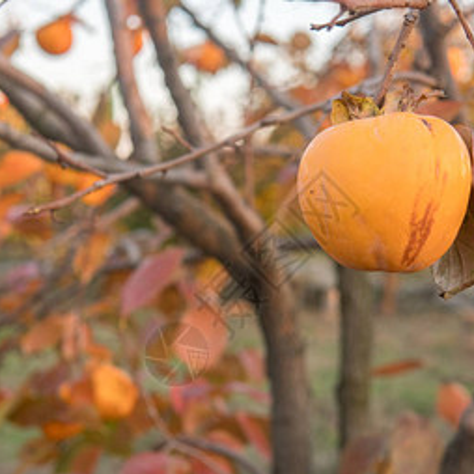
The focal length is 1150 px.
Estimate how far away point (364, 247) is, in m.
0.494
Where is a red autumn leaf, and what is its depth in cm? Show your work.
Position in the image: (473, 236)
Endpoints: (465, 288), (473, 133)
Apparent size = √((473 − 465)² + (288 − 133)²) = 155 px
Actual size ≈ 6.8 cm
Distance = focal length × actual size ÷ apparent size = 1150 × 6.8 ÷ 155 = 50.5 cm
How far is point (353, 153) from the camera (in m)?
0.482
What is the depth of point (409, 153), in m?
0.483
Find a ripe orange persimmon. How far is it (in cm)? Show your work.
Position in the image: (385, 191)
Endpoints: (301, 208), (469, 172)
Apparent size = √((469 − 301)² + (208 − 172)²) = 172 px
Actual size ≈ 7.2 cm
Distance = focal length × actual size ÷ apparent size = 1150 × 7.2 ÷ 172 = 48.1 cm
